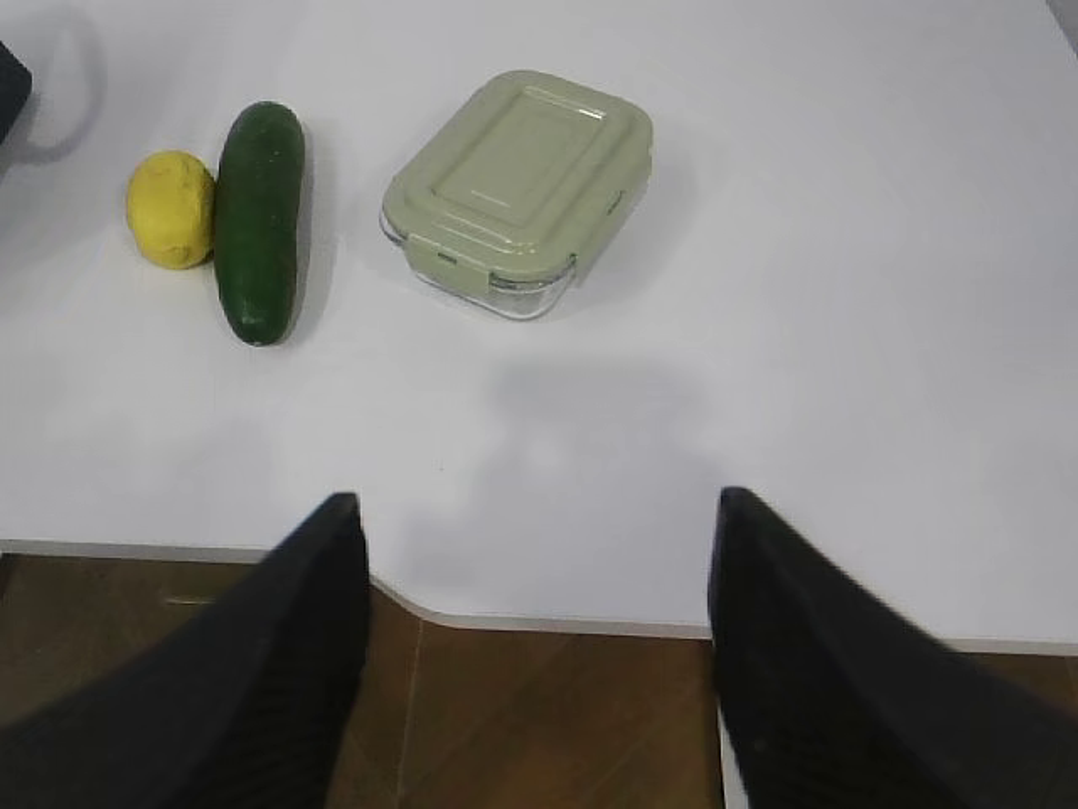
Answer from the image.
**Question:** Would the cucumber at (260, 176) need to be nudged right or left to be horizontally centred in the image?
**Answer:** Right

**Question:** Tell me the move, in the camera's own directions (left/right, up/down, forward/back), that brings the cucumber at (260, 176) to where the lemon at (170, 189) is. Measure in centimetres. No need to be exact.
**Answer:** Left 4 cm, then down 1 cm, then back 1 cm

